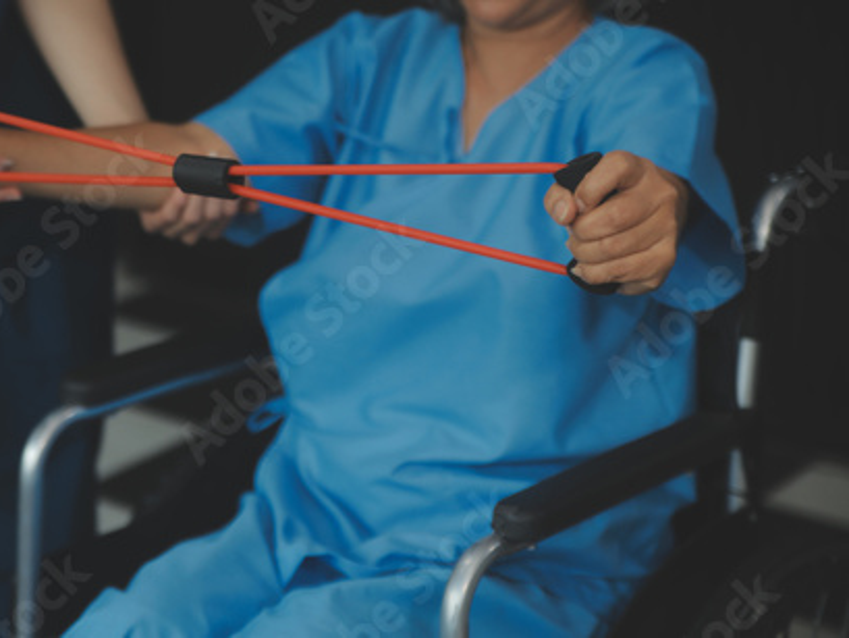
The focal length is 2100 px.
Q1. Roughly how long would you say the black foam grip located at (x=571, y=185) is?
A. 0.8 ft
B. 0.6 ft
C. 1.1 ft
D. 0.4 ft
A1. D.

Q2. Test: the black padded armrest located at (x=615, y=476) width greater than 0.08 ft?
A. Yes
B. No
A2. A.

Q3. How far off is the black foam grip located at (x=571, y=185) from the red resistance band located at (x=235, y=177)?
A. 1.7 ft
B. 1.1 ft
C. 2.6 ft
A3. B.

